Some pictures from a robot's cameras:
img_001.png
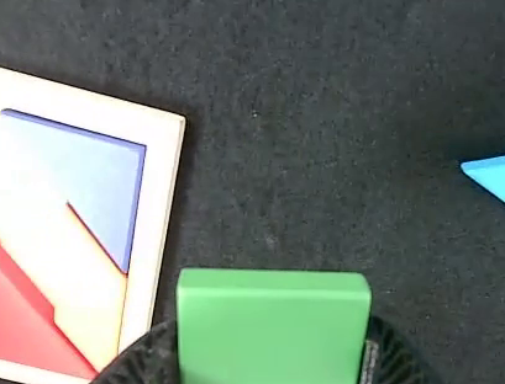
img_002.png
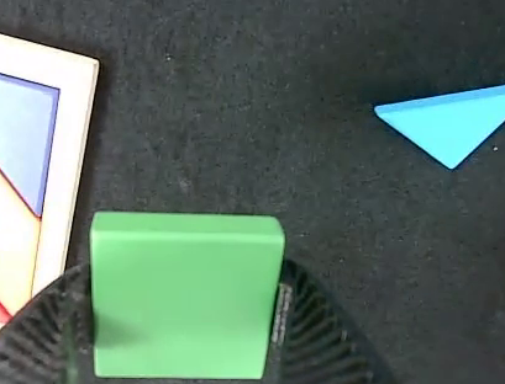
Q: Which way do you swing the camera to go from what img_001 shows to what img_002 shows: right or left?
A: Right
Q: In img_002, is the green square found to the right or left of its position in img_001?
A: Left
